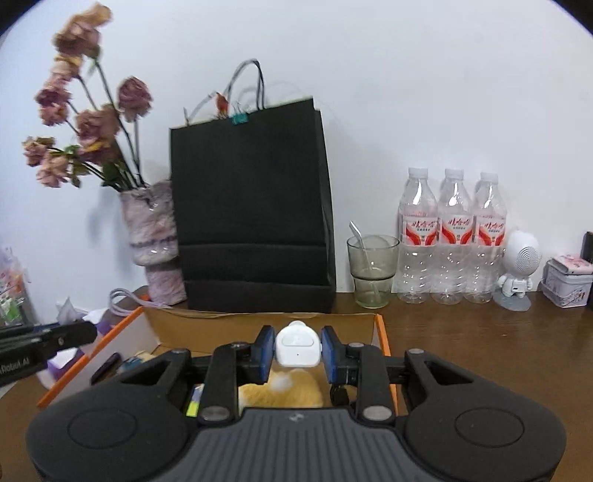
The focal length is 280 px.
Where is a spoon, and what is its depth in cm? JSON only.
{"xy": [357, 233], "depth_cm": 47.7}
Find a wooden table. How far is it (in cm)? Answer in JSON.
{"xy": [482, 334], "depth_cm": 33.6}
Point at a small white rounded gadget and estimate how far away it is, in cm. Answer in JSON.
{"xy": [297, 346], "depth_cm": 11.3}
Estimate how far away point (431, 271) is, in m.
0.42
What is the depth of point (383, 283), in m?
0.43
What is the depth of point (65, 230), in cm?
70.3
